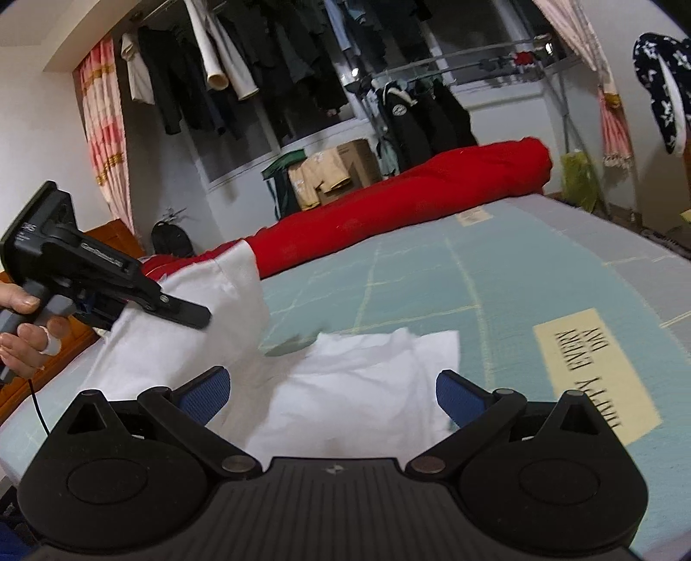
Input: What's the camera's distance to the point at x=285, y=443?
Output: 24.5 cm
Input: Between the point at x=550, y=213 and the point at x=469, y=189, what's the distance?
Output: 23.6 cm
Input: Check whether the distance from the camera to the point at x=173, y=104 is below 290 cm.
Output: yes
